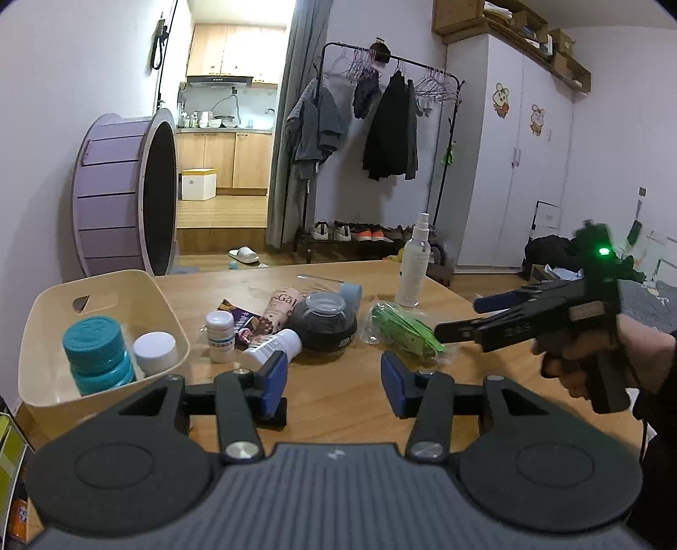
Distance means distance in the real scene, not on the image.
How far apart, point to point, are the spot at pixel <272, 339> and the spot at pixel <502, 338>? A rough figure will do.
20cm

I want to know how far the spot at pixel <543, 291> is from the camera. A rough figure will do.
27cm

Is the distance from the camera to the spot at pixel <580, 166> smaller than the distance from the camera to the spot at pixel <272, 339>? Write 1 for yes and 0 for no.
0

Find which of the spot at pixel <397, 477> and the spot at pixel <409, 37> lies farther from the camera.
The spot at pixel <409, 37>

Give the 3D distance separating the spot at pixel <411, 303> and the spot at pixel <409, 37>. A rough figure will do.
235cm

